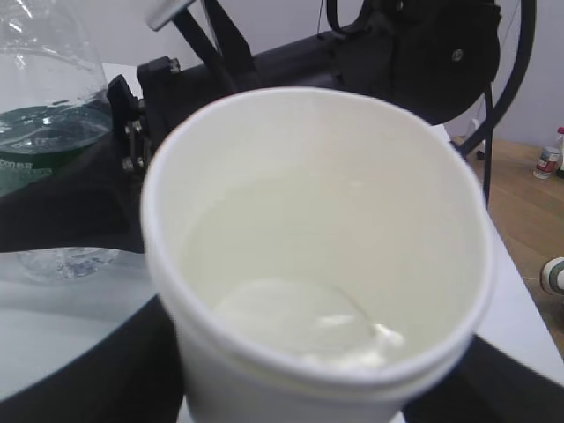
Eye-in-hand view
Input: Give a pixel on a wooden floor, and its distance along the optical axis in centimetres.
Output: 529,203, 169.9 cm
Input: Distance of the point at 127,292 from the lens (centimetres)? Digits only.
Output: 23.9
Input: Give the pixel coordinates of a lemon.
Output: Not in frame
